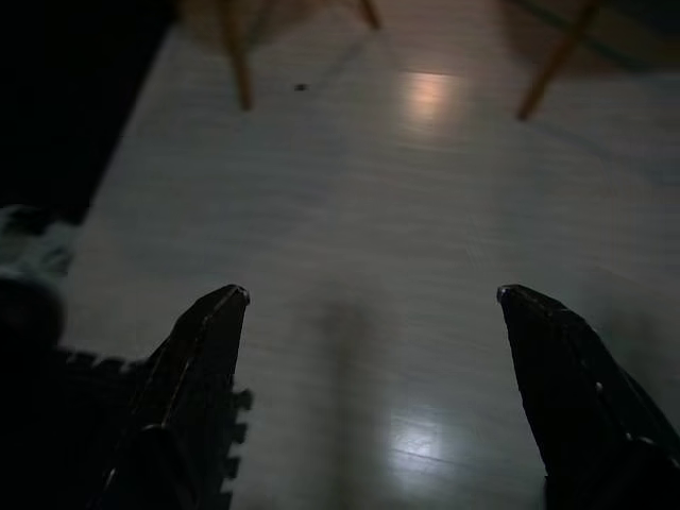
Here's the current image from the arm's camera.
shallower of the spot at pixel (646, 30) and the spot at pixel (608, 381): spot at pixel (608, 381)
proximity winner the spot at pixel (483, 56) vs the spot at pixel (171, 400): spot at pixel (171, 400)
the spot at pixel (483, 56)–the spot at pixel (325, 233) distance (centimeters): 49.2
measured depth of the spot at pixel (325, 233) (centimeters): 84.4
